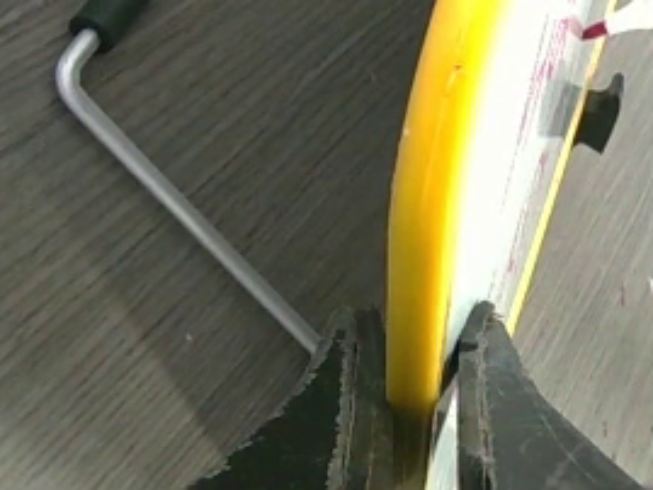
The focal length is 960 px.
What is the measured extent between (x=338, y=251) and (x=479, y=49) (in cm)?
19.5

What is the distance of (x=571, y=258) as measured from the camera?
380mm

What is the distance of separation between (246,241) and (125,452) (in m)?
0.061

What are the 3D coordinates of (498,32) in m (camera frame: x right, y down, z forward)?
(0.015, -0.018, 0.081)

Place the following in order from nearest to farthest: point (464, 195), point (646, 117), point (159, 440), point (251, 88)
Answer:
point (464, 195)
point (159, 440)
point (251, 88)
point (646, 117)

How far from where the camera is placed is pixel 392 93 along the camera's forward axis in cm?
30.0

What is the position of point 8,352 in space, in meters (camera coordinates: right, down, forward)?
(-0.062, 0.021, 0.196)

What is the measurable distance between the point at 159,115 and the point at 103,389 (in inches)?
2.54

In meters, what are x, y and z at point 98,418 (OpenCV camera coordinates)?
(-0.048, 0.037, 0.210)

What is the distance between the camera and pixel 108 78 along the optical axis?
219 mm

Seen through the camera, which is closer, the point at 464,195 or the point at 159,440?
the point at 464,195

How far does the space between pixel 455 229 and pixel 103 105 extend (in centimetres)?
14.6

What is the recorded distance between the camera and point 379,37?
297mm

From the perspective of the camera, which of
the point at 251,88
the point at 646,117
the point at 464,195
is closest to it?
the point at 464,195

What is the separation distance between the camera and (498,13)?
0.080 meters

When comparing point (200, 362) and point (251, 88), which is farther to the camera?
point (251, 88)

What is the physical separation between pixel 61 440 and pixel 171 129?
0.247ft

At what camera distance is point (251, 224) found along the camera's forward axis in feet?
0.816

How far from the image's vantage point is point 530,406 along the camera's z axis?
101 mm

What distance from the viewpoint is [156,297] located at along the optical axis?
22.4cm

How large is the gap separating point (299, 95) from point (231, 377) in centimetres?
8.1

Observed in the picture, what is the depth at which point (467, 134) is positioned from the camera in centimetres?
8.2

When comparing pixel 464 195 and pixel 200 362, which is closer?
pixel 464 195
